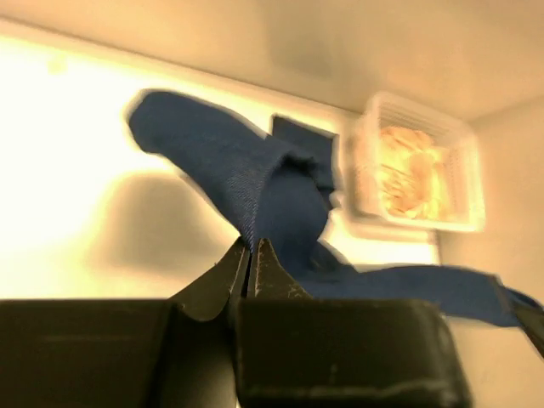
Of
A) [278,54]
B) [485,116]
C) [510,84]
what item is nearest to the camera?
[278,54]

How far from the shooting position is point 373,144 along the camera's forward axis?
637mm

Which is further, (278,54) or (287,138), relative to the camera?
(287,138)

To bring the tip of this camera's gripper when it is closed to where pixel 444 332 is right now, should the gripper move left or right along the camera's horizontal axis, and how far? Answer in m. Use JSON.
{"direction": "right", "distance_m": 0.023}

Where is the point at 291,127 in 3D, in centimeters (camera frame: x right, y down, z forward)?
(5.3, -15.9, 66.9)

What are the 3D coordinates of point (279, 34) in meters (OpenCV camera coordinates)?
(0.020, -0.259, 0.498)

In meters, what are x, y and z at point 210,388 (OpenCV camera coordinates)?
(-0.010, 0.034, 0.062)

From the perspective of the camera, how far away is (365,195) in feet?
2.190

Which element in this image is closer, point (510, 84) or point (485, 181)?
point (510, 84)

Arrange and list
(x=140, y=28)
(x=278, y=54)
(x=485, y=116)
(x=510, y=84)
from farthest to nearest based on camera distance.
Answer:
(x=485, y=116) → (x=510, y=84) → (x=278, y=54) → (x=140, y=28)

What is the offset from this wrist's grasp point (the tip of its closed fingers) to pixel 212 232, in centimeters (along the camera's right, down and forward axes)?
(-8.2, 2.5, 40.3)

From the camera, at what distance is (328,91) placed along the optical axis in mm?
672

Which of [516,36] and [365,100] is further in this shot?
[365,100]

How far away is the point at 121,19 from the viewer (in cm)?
46.0

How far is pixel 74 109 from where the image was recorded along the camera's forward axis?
47.9 cm

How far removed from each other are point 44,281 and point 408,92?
0.711m

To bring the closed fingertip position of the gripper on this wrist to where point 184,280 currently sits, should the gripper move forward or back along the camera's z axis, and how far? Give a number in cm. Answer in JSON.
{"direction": "forward", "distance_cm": 36.9}

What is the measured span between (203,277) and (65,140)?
46.9 centimetres

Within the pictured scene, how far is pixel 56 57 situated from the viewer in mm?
478

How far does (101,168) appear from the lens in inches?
19.06

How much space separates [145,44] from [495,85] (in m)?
0.655

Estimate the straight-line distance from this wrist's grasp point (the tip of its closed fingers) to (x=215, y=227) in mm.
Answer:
415

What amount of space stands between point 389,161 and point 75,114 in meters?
0.613

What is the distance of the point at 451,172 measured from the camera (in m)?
0.831

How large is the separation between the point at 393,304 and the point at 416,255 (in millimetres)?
853

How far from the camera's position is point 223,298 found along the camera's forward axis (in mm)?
80

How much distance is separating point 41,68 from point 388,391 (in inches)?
23.06
